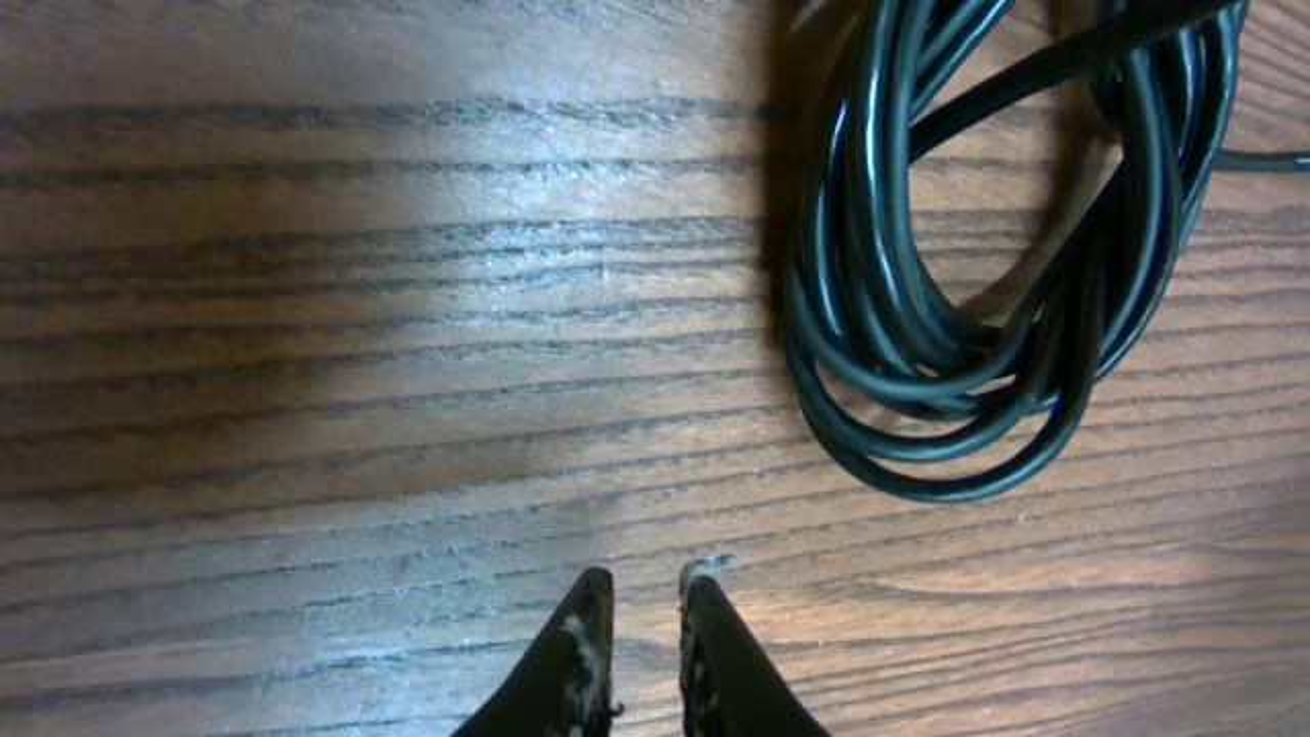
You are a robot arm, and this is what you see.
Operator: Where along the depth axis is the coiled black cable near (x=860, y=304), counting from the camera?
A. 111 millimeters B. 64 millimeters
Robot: A
